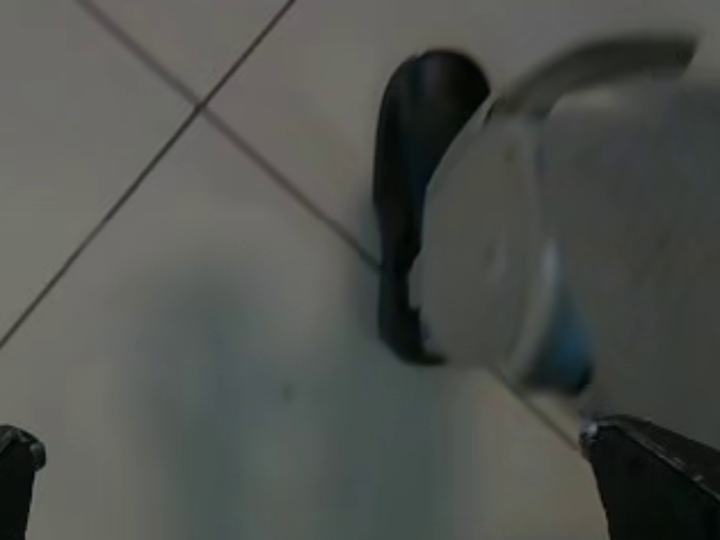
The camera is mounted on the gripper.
<question>Which is the closer of the two, the surface at 117,364 or the surface at 552,218?</question>
<answer>the surface at 552,218</answer>
<question>How far back from the lens is the surface at 108,65?</question>
<answer>0.577 m</answer>
<question>Give an estimate of the distance between the surface at 142,408 and the surface at 552,218.</question>
<answer>0.448 m</answer>
<question>For this image, determine the depth of the surface at 225,305.</question>
<answer>0.619 m</answer>
<question>Find out if the surface at 113,351 is farther than 0.27 m from the camera
Answer yes or no.</question>
<answer>yes</answer>
<question>How far does the surface at 257,394 lie from the point of view of this shot?</question>
<answer>0.638 m</answer>
<question>From where this photo was taken, how far away is the surface at 142,408?</question>
<answer>0.629 m</answer>
